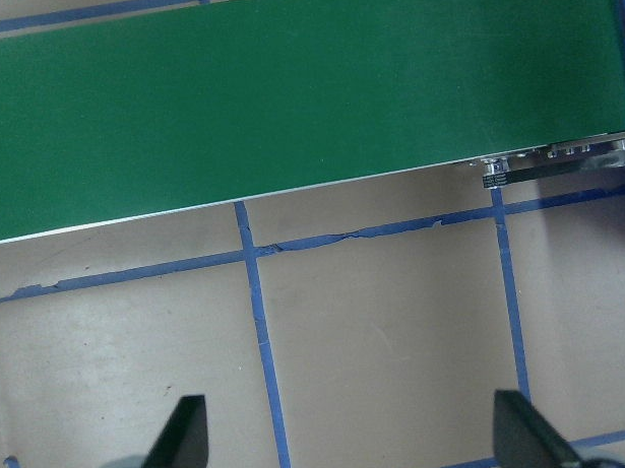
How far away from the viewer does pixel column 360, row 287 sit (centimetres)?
44.6

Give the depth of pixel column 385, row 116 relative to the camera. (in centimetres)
36.5

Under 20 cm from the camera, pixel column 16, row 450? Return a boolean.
False

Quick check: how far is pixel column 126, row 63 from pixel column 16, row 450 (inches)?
14.5

